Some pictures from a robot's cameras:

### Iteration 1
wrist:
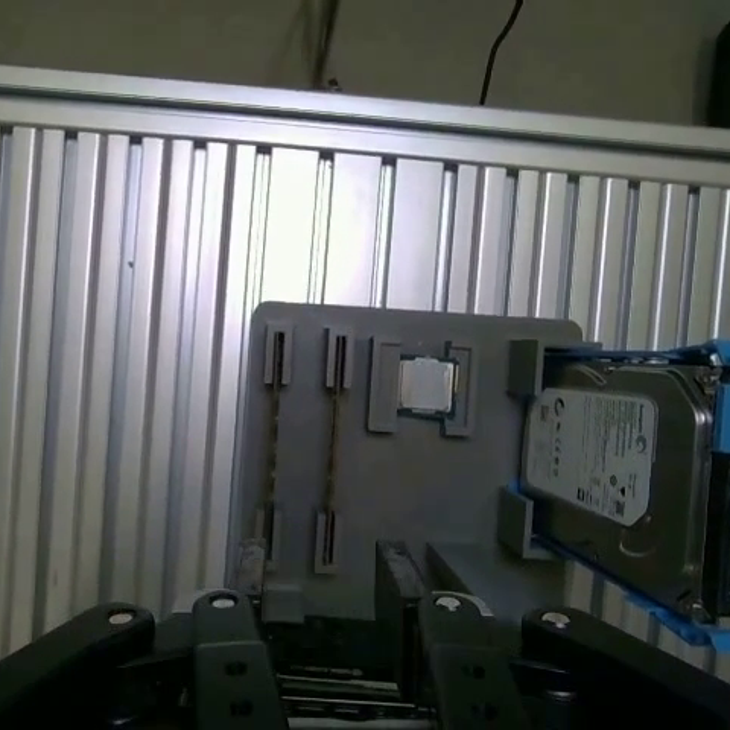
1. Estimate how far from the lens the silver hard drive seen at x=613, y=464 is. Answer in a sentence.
The silver hard drive seen at x=613, y=464 appears at a camera distance of 28 cm.

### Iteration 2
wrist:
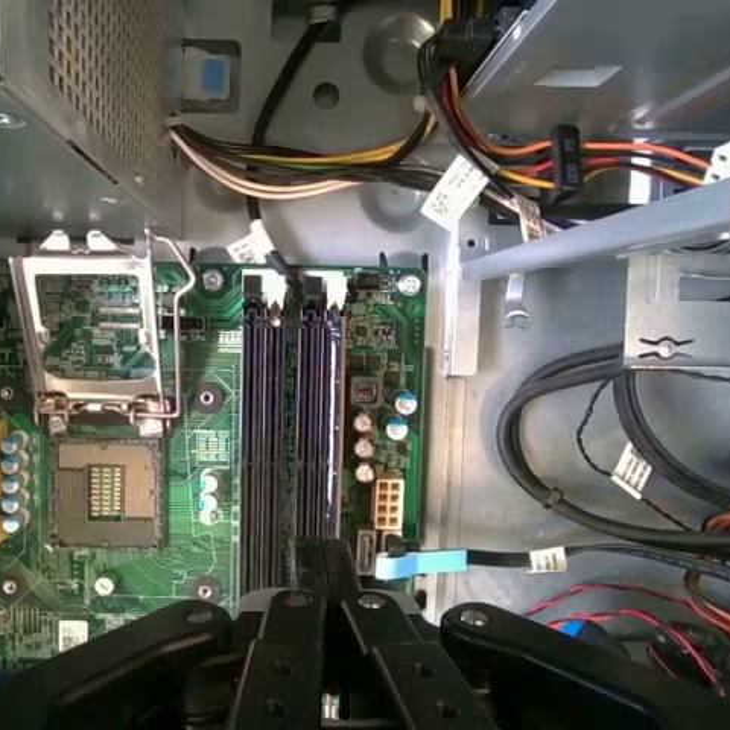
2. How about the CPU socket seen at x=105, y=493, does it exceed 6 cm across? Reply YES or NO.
NO
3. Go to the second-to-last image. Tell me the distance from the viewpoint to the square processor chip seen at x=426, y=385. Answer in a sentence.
The camera depth at the square processor chip seen at x=426, y=385 is 36 cm.
